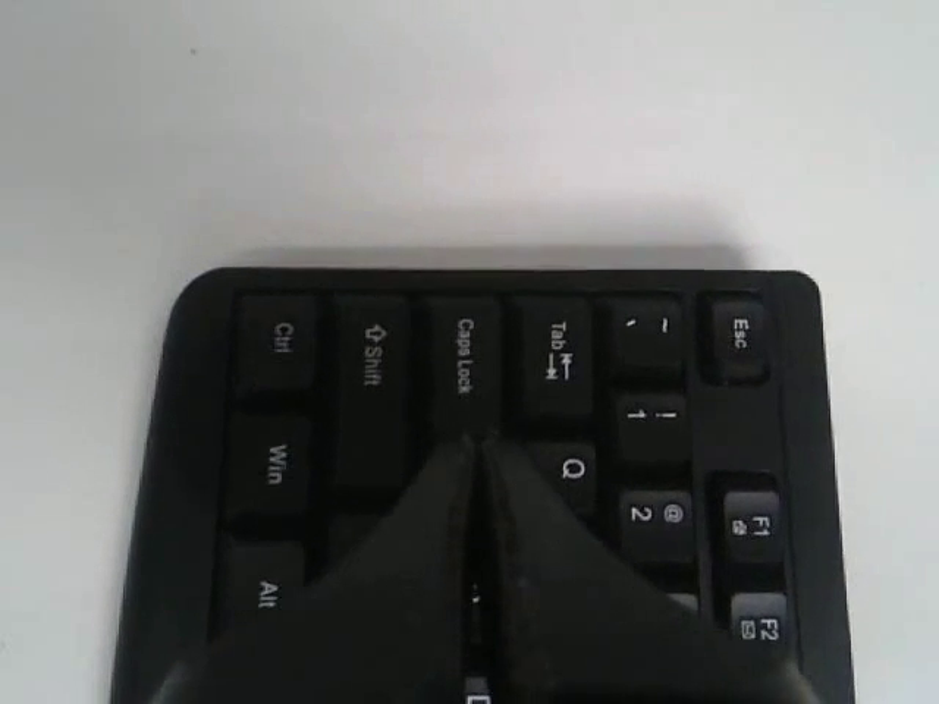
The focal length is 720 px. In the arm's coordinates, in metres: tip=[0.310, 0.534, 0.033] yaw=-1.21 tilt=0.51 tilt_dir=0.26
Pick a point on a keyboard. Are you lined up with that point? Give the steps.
Keyboard: at (663, 395)
Spot straight below the gripper: (461, 501)
Error right in the picture ~ 0.040 m
Error up in the picture ~ 0.023 m
Picture right, in the arm's axes = (cos(yaw), sin(yaw)) = (cos(-1.21), sin(-1.21)) = (0.353, -0.936)
Picture up, in the arm's axes = (-sin(yaw), cos(yaw)) = (0.936, 0.353)
Move = error right * picture right + error up * picture up = 0.040 * (0.353, -0.936) + 0.023 * (0.936, 0.353) = (0.036, -0.029) m
Target = tip + move = (0.310, 0.534) + (0.036, -0.029) = (0.346, 0.505) m
Length of the move = sqrt(0.036**2 + (-0.029)**2) = 0.046 m
Lined up (within 0.02 m)? 0.046 >= 0.02, so no
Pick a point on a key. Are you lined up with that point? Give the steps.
Key: at (373, 323)
Spot straight below the gripper: (461, 501)
Error right in the picture ~ -0.020 m
Error up in the picture ~ 0.037 m
Picture right, in the arm's axes = (cos(yaw), sin(yaw)) = (cos(-1.21), sin(-1.21)) = (0.353, -0.936)
Picture up, in the arm's axes = (-sin(yaw), cos(yaw)) = (0.936, 0.353)
Move = error right * picture right + error up * picture up = -0.020 * (0.353, -0.936) + 0.037 * (0.936, 0.353) = (0.028, 0.032) m
Target = tip + move = (0.310, 0.534) + (0.028, 0.032) = (0.338, 0.566) m
Length of the move = sqrt(0.028**2 + 0.032**2) = 0.043 m
Lined up (within 0.02 m)? 0.043 >= 0.02, so no
